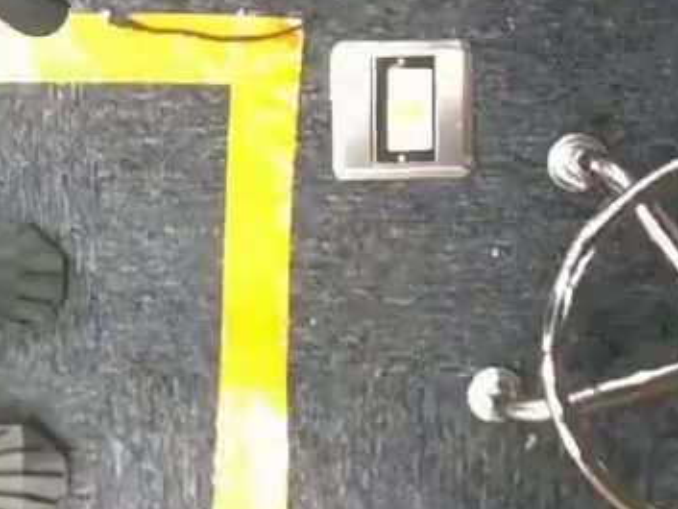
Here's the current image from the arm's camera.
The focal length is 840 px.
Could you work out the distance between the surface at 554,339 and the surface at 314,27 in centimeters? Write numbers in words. thirty-two centimetres
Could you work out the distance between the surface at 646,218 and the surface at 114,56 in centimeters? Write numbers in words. forty-four centimetres
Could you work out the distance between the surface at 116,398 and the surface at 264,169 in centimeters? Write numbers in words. twenty-four centimetres
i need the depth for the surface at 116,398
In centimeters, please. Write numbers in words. seventy-three centimetres
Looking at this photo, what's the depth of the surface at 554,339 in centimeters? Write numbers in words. sixty-seven centimetres
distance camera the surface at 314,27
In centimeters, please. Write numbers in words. seventy-two centimetres
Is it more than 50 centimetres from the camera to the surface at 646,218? yes
